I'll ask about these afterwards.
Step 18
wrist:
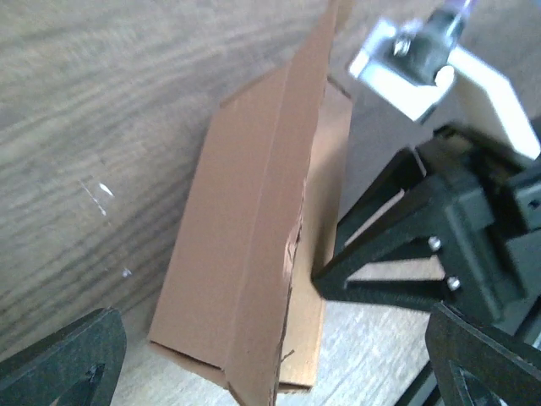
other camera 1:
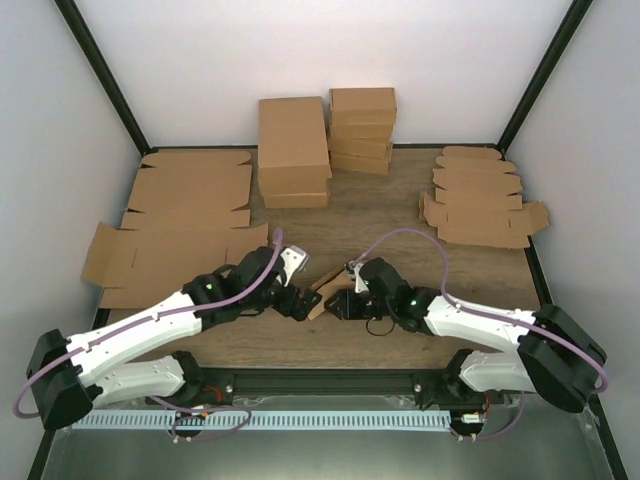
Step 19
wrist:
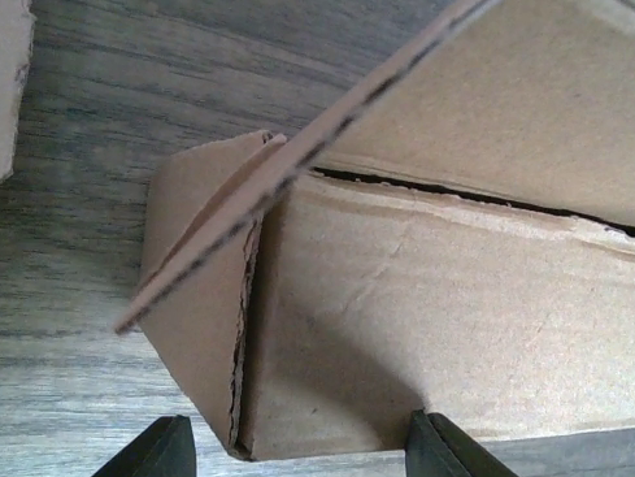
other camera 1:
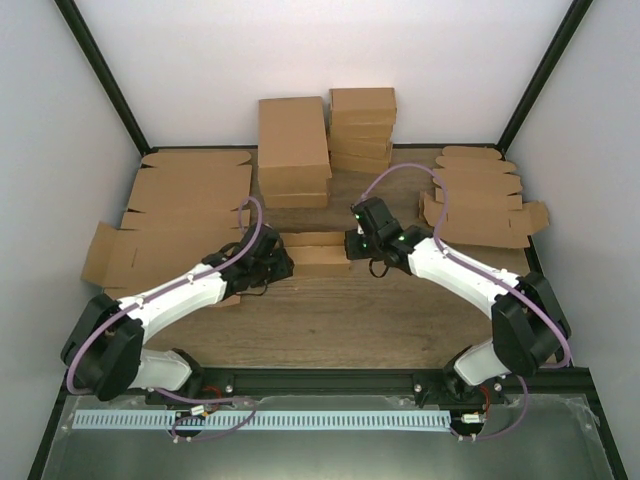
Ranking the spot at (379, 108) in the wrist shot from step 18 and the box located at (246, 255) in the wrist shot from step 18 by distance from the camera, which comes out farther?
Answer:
The spot at (379, 108) in the wrist shot from step 18, it's more distant.
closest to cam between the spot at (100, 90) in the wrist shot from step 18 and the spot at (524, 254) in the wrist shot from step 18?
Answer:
The spot at (524, 254) in the wrist shot from step 18 is the nearer one.
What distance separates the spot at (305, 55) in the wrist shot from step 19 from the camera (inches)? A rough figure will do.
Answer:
It's roughly 7 in from the lens.
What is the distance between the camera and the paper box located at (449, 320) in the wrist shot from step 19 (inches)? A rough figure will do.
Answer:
Somewhere near 4 in.
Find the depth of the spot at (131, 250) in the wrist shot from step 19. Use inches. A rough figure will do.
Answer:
Its depth is about 6 in.
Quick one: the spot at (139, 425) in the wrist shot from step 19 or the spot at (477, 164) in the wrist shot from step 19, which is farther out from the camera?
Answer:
The spot at (139, 425) in the wrist shot from step 19, by depth.
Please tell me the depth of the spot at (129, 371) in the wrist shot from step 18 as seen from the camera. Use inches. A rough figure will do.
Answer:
About 8 in from the camera.
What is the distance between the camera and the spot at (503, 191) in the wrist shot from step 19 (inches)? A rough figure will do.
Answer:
Its depth is about 4 in.
